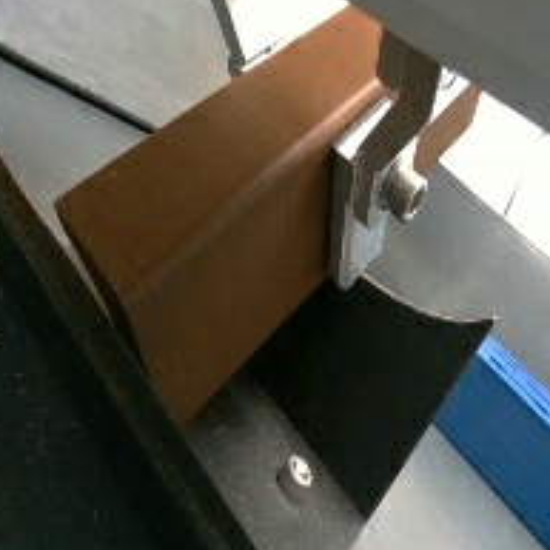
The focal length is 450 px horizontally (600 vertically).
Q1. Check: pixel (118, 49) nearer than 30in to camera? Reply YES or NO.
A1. YES.

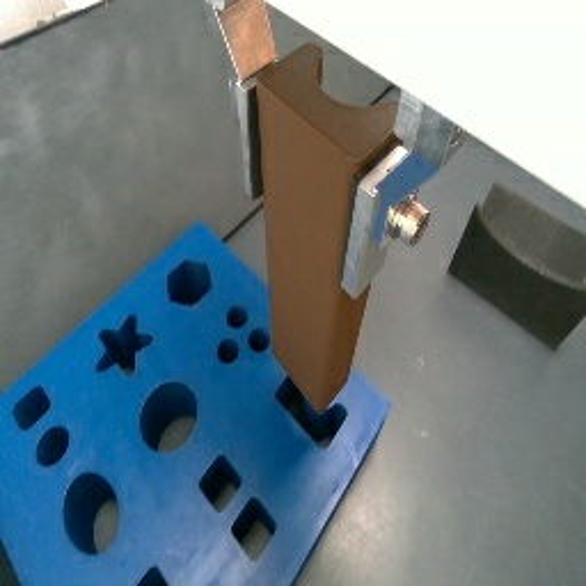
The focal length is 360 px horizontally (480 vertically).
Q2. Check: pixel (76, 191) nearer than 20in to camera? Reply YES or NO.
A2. YES.

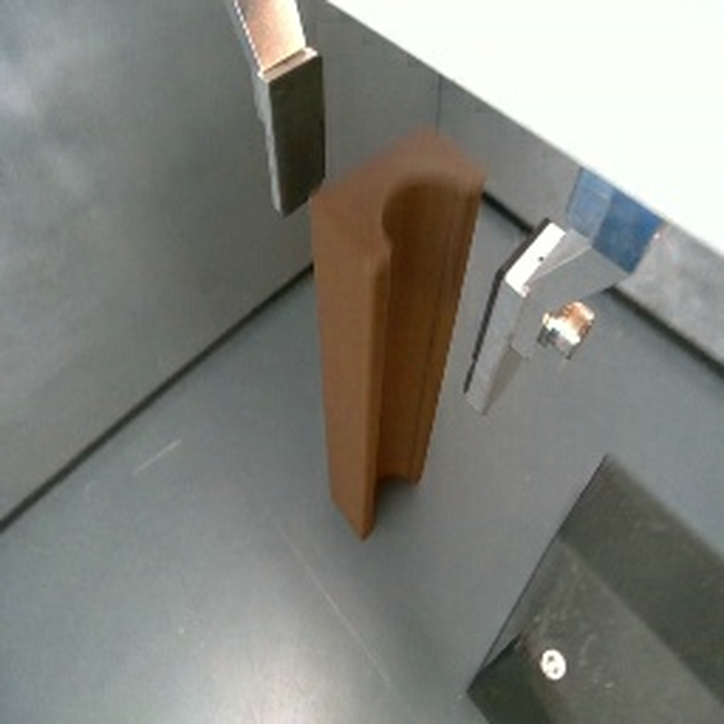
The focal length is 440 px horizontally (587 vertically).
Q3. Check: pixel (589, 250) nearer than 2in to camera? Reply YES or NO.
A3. NO.

